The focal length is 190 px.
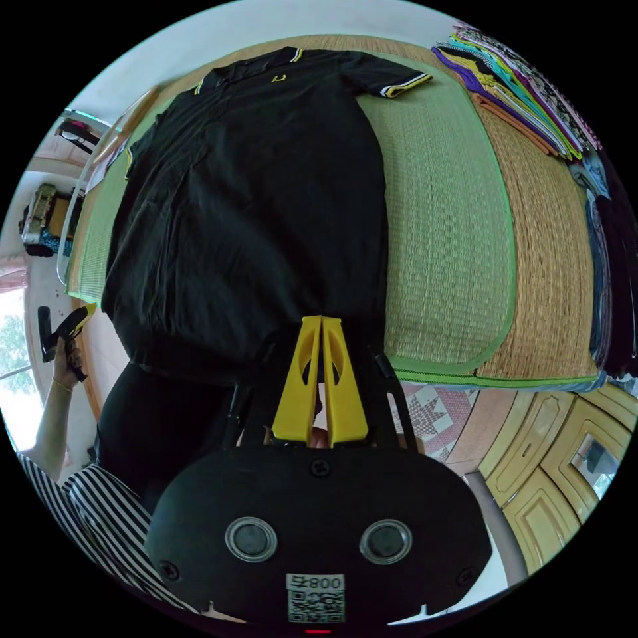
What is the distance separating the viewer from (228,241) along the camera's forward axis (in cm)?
22.8

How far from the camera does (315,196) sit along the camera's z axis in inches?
8.24

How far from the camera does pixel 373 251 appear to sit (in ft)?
0.676

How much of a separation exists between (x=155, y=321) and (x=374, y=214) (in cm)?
37.8

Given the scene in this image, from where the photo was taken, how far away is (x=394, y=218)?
0.671 ft

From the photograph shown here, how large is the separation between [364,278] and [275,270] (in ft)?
0.357

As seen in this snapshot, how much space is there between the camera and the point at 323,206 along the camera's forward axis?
210mm

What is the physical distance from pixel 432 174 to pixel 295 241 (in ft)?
0.742

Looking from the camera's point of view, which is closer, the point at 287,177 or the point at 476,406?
the point at 287,177

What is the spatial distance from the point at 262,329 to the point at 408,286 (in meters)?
0.189

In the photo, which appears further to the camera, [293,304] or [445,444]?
[445,444]

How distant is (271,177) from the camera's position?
0.212 m

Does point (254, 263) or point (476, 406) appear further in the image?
point (476, 406)

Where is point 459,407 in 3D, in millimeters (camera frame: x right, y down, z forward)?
(785, 471, 826)

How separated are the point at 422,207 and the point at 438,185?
52 mm

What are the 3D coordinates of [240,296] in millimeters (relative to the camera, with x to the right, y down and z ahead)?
(-107, -37, 231)

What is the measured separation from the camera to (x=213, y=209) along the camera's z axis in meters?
0.226

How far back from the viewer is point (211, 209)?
0.227 m

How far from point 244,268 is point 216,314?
75 mm

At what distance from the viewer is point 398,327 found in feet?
0.708

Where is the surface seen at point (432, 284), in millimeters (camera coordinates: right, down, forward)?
(138, -49, 206)
